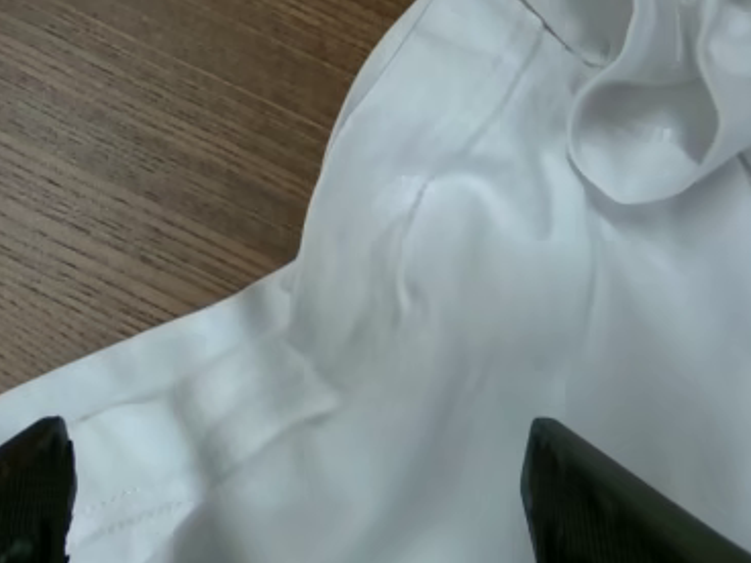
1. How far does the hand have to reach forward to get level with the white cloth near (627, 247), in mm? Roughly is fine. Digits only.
64
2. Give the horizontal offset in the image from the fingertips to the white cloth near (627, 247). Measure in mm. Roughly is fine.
right 75
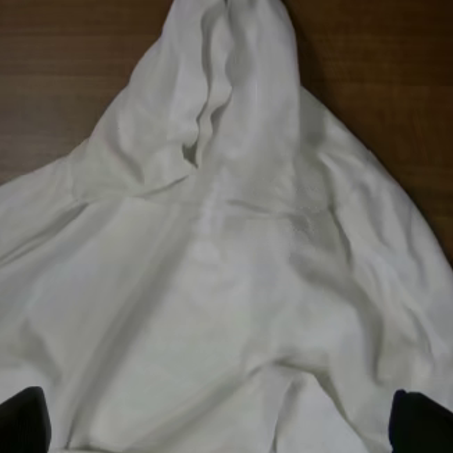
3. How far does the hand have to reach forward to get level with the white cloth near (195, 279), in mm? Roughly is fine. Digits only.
170
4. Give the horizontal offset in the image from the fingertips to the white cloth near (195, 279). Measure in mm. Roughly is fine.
left 22
